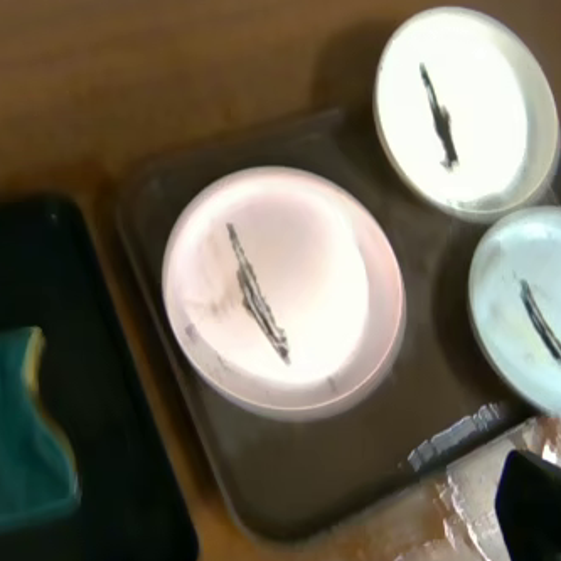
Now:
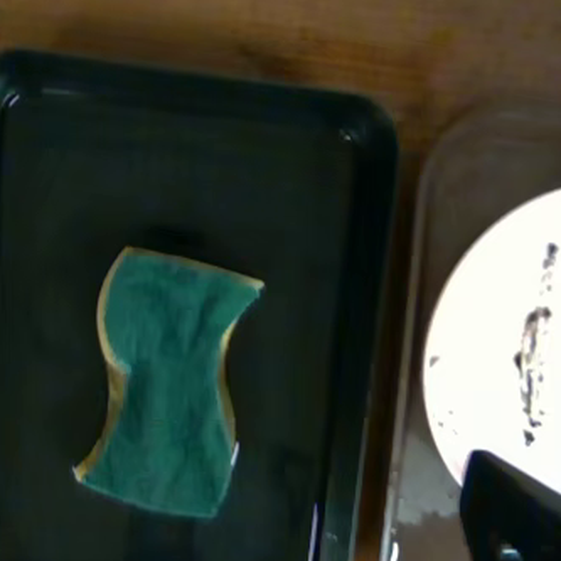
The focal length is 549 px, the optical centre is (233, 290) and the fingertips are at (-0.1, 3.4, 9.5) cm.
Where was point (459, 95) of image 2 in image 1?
[125, 168]
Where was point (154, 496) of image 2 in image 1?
[18, 504]
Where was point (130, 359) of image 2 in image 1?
out of view
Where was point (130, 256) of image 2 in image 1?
out of view
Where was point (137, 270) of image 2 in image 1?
out of view
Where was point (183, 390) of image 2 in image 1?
[9, 422]
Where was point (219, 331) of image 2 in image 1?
[16, 369]
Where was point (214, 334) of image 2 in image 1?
[13, 374]
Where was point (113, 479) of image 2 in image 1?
out of view
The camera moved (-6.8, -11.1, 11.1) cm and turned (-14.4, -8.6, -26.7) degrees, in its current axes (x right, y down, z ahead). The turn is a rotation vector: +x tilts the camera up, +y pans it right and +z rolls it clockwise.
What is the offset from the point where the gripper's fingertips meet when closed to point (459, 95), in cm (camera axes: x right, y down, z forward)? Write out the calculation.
Match in image 1: (125, 168)
Lens distortion: small
With the camera's turn undone = (125, 168) rotated by (14.4, 8.6, 26.7) degrees = (305, -3)
Disparity in x = 305 - 459 = -154 px
Pixels from centre = 305 - 233 = 72 px
Depth = (focal length × move right - pixels from centre × move ahead) / disparity = (549 × (-6.8) - 72 × 11.1) / (-154) = (-3733.2 - 799.2) / (-154) = -4532.4 / (-154) = 29.4 cm
Right of the camera ≈ 12.2 cm
Down from the camera ≈ -10.6 cm
Offset = (right, down, depth) - fingertips = (12.2, -10.6, 29.4) - (-0.1, 3.4, 9.5) = (12.3, -14.0, 19.9) cm
Would the fingertips close on that exact spot? no
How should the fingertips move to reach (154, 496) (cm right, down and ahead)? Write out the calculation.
Match in image 1: (18, 504)
Lens distortion: small
With the camera's turn undone = (18, 504) rotated by (14.4, 8.6, 26.7) degrees = (77, 266)
Disparity in y = 266 - 496 = -230 px
Pixels from centre = 266 - 290 = -24 px
Depth = (focal length × move down - pixels from centre × move ahead) / disparity = (549 × (-11.1) - (-24) × 11.1) / (-230) = (-6093.9 - (-266.4)) / (-230) = -5827.5 / (-230) = 25.3 cm
Right of the camera = (x - centre x) × depth / focal length = (154 - 233) × 25.3 / 549 = -3.6 cm
Down from the camera = (y - centre y) × depth / focal length = (496 - 290) × 25.3 / 549 = 9.5 cm
Offset = (right, down, depth) - fingertips = (-3.6, 9.5, 25.3) - (-0.1, 3.4, 9.5) = (-3.5, 6.1, 15.8) cm
Would the fingertips close on that exact spot? no
